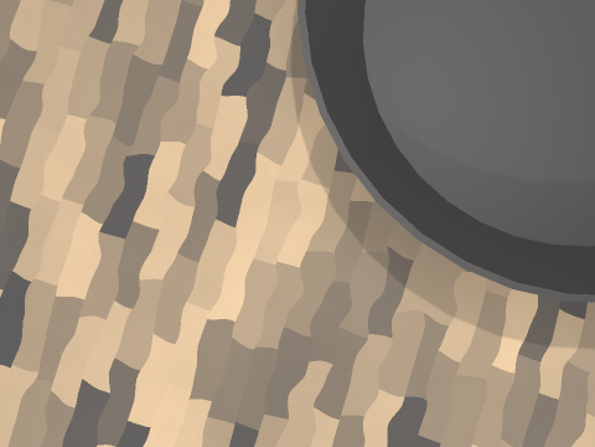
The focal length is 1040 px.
[request] Distance of the spot at [417, 34] from the lens?
1) 29.6 inches
2) 18.0 inches
[reply] 2) 18.0 inches
[request] What's the camera depth reading for the spot at [238, 217]?
1) 34.9 inches
2) 17.8 inches
3) 68.4 inches
4) 9.1 inches
[reply] 2) 17.8 inches
[request] Can you tell how far the spot at [549, 265] is from the camera?
1) 9.0 inches
2) 16.6 inches
[reply] 2) 16.6 inches
[request] Need depth of the spot at [496, 224] from the camera.
1) 17.5 inches
2) 8.2 inches
[reply] 1) 17.5 inches
[request] What is the Euclidean distance between the spot at [549, 265] and the spot at [417, 34]?
1) 3.0 inches
2) 7.0 inches
3) 4.6 inches
4) 10.7 inches
[reply] 3) 4.6 inches
[request] What distance is the spot at [330, 0] from the camera at?
1) 25.1 inches
2) 17.1 inches
3) 36.8 inches
4) 11.6 inches
[reply] 2) 17.1 inches
